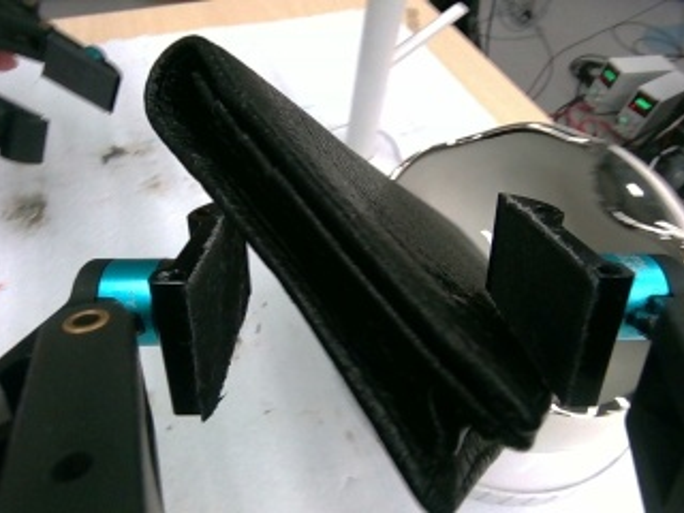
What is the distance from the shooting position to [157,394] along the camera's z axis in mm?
222

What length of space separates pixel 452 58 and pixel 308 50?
0.456 feet

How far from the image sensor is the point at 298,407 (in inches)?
8.89

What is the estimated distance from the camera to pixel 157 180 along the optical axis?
0.302 metres

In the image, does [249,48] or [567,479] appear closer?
[567,479]

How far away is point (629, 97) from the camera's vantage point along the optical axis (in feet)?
4.860

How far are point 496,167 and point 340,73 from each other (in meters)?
0.220

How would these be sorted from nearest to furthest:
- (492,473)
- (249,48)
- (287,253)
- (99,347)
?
(99,347), (287,253), (492,473), (249,48)

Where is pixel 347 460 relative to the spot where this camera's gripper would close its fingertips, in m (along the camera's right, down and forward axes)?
(-0.004, 0.088, 0.101)

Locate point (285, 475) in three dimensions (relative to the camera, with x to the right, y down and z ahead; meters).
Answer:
(-0.026, 0.098, 0.207)

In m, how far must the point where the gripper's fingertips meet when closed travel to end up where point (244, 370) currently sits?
0.143

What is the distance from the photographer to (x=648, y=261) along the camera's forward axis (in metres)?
0.084

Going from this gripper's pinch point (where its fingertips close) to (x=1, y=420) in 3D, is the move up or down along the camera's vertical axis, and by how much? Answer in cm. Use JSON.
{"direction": "down", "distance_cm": 1.7}

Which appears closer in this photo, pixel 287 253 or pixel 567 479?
pixel 287 253

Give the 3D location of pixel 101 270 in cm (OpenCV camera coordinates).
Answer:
(-4.3, 0.2, 8.2)

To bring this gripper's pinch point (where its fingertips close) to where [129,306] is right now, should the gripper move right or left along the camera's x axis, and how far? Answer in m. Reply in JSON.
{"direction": "left", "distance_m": 0.043}

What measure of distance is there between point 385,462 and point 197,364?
16.4cm

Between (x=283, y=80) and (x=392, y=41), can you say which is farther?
(x=283, y=80)

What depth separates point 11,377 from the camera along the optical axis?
2.63 inches

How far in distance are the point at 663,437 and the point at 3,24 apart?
0.965 ft

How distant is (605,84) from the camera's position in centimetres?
147.8

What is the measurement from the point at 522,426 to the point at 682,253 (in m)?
0.125

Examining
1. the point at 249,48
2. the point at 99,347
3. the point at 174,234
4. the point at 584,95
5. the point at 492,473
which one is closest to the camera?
the point at 99,347

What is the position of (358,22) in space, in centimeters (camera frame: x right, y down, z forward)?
(1.5, -22.6, 44.6)

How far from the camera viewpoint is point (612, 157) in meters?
0.178

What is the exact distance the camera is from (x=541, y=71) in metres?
1.677

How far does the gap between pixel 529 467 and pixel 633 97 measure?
60.95 inches
